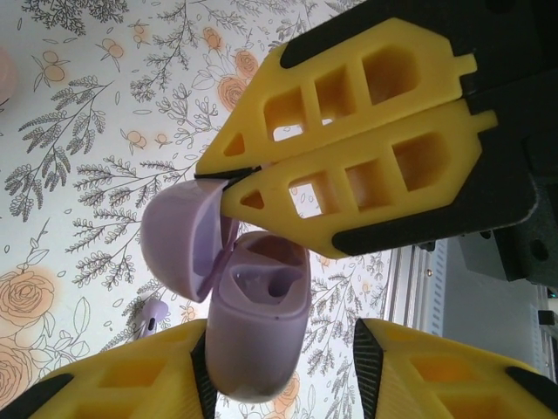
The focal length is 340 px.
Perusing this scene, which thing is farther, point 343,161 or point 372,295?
point 372,295

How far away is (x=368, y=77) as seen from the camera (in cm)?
7.6

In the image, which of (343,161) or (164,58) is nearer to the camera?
(343,161)

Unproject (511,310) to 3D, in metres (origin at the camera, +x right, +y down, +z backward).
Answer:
(0.425, 0.185, -0.622)

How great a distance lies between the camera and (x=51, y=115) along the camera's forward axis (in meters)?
0.21

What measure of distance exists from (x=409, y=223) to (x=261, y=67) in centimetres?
4.8

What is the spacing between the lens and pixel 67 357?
191 millimetres

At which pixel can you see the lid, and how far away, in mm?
[179,240], 64 mm

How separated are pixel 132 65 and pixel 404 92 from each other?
0.24 metres

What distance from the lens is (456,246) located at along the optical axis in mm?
532

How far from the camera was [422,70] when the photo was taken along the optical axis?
0.07m

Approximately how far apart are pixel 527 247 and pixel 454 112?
5.6 cm

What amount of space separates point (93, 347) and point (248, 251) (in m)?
0.17

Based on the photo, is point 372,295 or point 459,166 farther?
point 372,295

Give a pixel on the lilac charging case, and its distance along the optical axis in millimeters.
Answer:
(257, 335), 63 millimeters

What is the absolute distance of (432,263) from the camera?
1.553ft

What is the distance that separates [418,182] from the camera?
0.07 meters

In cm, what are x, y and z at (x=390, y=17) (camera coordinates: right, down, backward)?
(2.2, -3.8, -6.7)

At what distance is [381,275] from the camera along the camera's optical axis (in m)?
0.39
